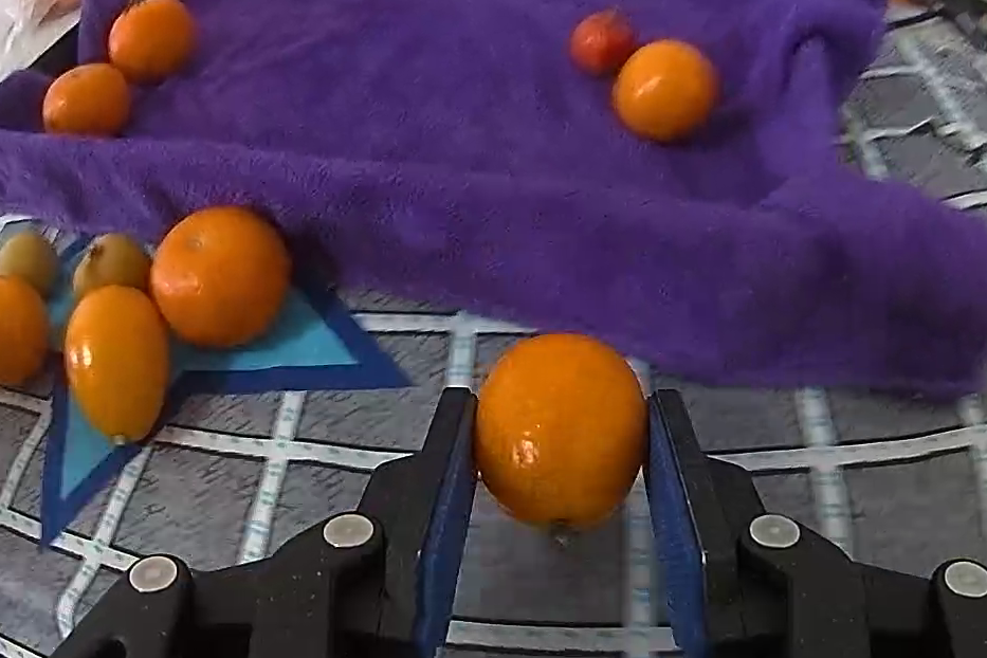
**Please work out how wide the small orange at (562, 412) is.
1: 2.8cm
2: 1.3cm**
1

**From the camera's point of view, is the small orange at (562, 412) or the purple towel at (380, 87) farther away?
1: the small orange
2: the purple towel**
2

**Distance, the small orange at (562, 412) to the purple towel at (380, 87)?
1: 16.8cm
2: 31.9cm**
1

